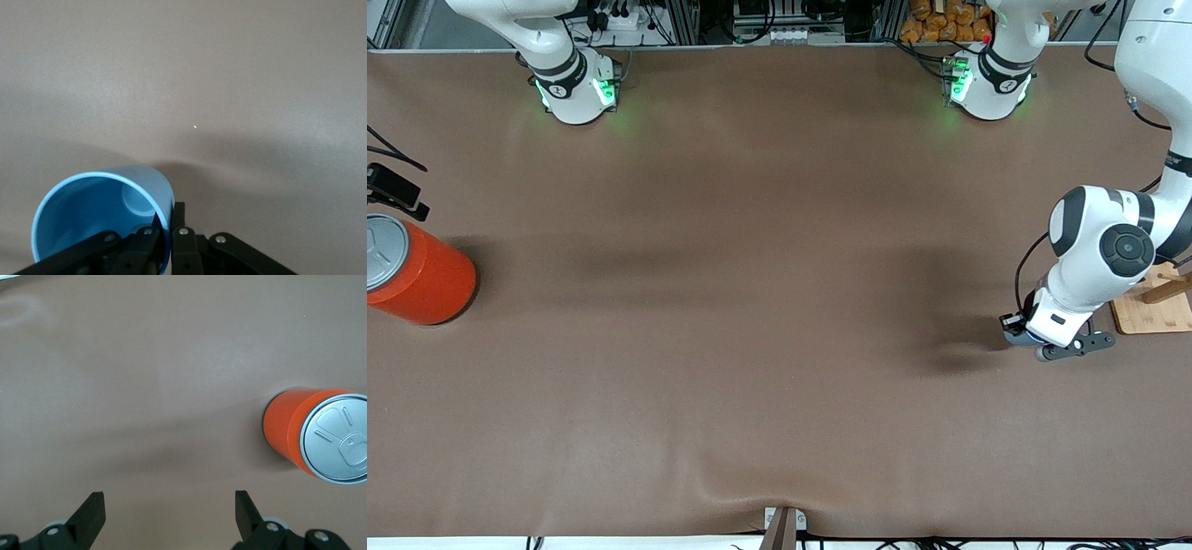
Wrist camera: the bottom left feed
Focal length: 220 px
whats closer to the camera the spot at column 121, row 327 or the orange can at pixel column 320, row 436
I'd say the orange can at pixel column 320, row 436.
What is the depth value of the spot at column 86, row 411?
Somewhere near 628mm.
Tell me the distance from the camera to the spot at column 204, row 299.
I'd estimate 568mm.
